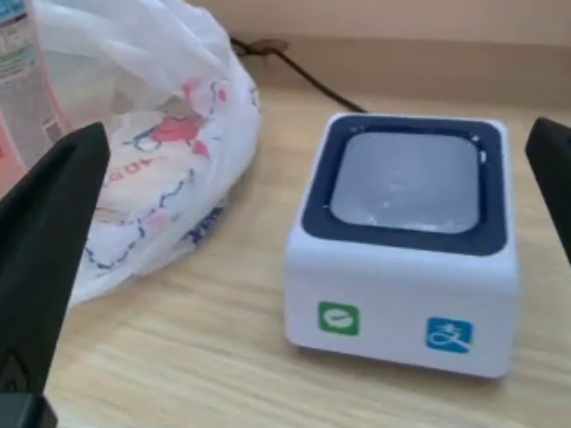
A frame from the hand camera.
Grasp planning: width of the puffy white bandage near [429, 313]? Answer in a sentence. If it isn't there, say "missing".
missing

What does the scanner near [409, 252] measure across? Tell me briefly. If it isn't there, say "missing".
Somewhere near 8.9 cm.

